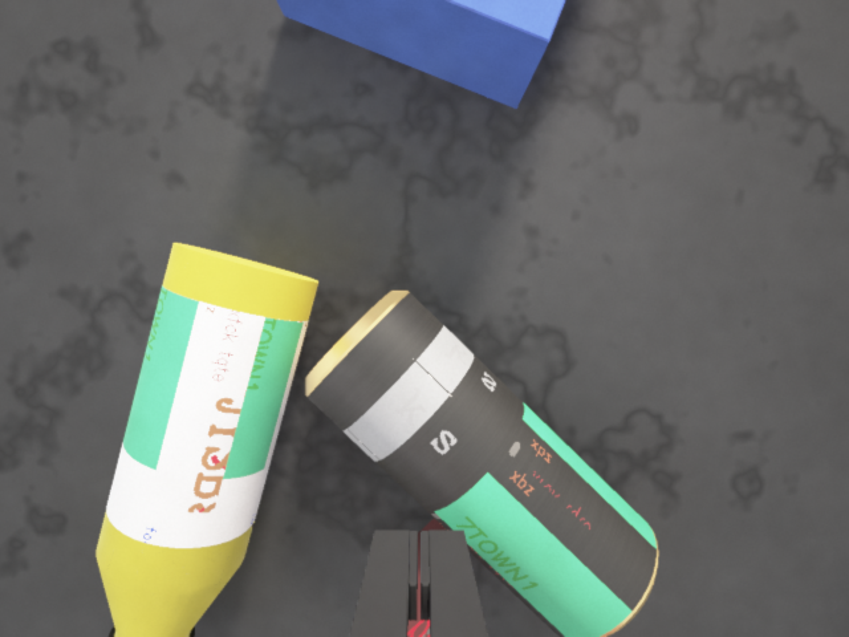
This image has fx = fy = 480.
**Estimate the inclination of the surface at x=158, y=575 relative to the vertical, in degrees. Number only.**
76

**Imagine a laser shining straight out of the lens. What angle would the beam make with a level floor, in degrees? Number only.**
87

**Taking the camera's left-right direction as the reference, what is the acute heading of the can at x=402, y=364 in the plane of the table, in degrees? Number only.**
44

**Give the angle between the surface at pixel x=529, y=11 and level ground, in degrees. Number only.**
0

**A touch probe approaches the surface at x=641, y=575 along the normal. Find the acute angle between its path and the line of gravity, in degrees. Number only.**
31

